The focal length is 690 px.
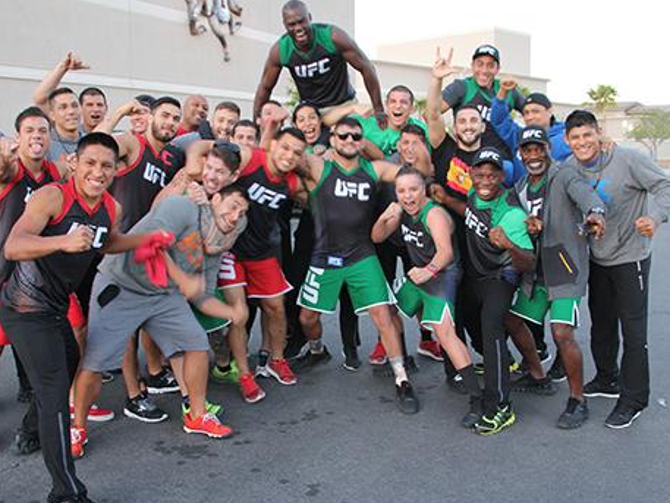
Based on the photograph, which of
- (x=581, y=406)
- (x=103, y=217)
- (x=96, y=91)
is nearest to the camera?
(x=103, y=217)

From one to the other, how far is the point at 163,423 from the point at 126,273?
106cm

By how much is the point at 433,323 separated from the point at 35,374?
2.58m

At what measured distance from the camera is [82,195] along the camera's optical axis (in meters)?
3.21

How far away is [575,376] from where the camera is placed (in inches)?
173

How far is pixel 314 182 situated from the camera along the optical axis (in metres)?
4.95

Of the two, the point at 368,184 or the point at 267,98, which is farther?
the point at 267,98

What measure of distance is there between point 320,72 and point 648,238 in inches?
116

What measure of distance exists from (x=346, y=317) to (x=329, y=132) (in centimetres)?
159

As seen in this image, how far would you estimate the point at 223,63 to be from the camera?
82.6 ft

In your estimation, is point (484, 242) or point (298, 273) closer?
point (484, 242)

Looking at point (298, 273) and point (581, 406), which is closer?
point (581, 406)

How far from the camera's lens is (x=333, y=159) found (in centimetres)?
497

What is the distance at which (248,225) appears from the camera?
4.94 meters

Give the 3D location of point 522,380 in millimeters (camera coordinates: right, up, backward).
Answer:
(1346, -927, -5105)

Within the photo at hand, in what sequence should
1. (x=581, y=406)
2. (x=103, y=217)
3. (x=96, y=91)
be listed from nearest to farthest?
(x=103, y=217) < (x=581, y=406) < (x=96, y=91)

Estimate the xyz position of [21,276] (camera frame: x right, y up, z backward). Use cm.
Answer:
(-147, -12, -317)

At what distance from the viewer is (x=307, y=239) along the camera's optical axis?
5742 millimetres

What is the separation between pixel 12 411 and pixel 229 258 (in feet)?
5.73

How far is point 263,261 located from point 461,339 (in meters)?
1.55

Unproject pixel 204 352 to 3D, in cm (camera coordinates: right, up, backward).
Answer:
(-78, -60, -411)

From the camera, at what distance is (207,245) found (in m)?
4.27

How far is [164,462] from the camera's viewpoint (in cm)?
378
